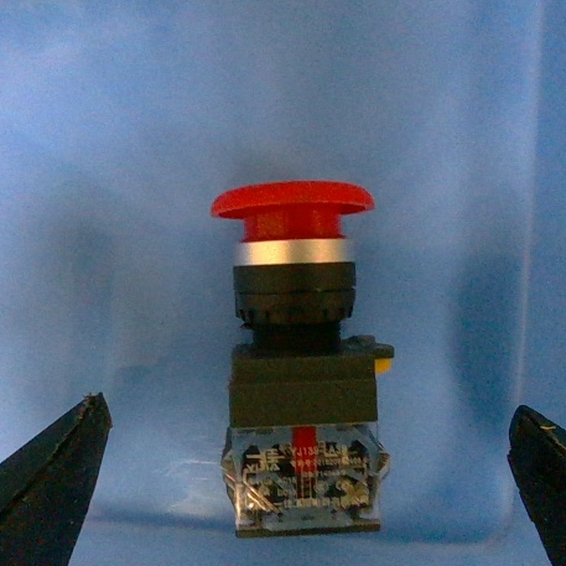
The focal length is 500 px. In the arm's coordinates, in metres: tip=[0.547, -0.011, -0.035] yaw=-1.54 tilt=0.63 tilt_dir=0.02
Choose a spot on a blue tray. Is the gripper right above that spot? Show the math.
Blue tray: at (45, 178)
Where the gripper would land: (297, 399)
Offset right in the picture ≈ -0.069 m
Offset up in the picture ≈ 0.058 m
Picture right, in the arm's axes = (cos(yaw), sin(yaw)) = (cos(-1.54), sin(-1.54)) = (0.031, -1.000)
Picture up, in the arm's axes = (-sin(yaw), cos(yaw)) = (1.000, 0.031)
Move = offset right · picture right + offset up · picture up = -0.069 · (0.031, -1.000) + 0.058 · (1.000, 0.031) = (0.056, 0.071) m
Goal = tip + move = (0.547, -0.011) + (0.056, 0.071) = (0.603, 0.060) m
Length of the move = √(0.056² + 0.071²) = 0.090 m
Lined up (within 0.02 m)? 0.090 ≥ 0.02, so no
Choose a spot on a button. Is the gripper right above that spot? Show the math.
Button: at (297, 365)
Where the gripper would land: (297, 399)
Offset right in the picture ≈ -0.001 m
Offset up in the picture ≈ 0.007 m
Picture right, in the arm's axes = (cos(yaw), sin(yaw)) = (cos(-1.54), sin(-1.54)) = (0.031, -1.000)
Picture up, in the arm's axes = (-sin(yaw), cos(yaw)) = (1.000, 0.031)
Move = offset right · picture right + offset up · picture up = -0.001 · (0.031, -1.000) + 0.007 · (1.000, 0.031) = (0.007, 0.001) m
Goal = tip + move = (0.547, -0.011) + (0.007, 0.001) = (0.554, -0.010) m
Length of the move = √(0.007² + 0.001²) = 0.007 m
Lined up (within 0.02 m)? 0.007 < 0.02, so yes
